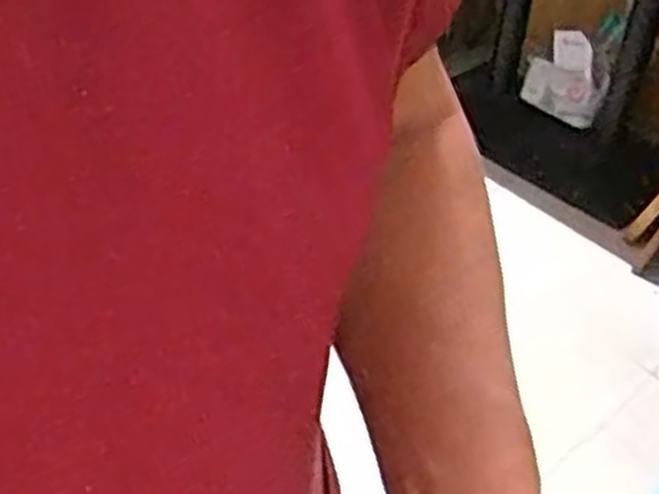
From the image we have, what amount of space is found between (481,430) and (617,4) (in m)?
2.048

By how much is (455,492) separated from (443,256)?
9.9cm

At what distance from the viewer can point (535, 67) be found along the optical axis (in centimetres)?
232.2

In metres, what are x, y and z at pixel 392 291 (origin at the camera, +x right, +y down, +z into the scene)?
(0.027, 0.019, 0.391)

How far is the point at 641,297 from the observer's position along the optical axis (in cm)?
200.0

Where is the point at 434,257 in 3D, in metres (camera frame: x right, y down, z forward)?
(0.045, 0.005, 0.391)

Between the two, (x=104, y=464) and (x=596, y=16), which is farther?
(x=596, y=16)

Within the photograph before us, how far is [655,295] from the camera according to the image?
1976mm

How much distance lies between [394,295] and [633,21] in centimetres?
200.8

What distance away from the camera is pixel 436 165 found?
0.404 meters

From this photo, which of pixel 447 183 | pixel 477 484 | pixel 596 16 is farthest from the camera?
pixel 596 16

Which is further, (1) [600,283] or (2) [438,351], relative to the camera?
(1) [600,283]

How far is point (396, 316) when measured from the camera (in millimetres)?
389

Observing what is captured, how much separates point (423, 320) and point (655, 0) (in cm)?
202.3

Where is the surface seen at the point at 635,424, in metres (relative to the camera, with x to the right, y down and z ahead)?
(0.633, 0.368, 1.841)

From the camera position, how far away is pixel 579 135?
2274 millimetres

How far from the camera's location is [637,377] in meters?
1.889

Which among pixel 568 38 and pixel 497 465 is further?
pixel 568 38

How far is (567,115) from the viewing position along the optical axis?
228.8cm

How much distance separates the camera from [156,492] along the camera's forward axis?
9.51 inches

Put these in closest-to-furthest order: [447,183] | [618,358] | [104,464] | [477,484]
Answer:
[104,464] → [477,484] → [447,183] → [618,358]

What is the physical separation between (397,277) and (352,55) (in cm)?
17.7
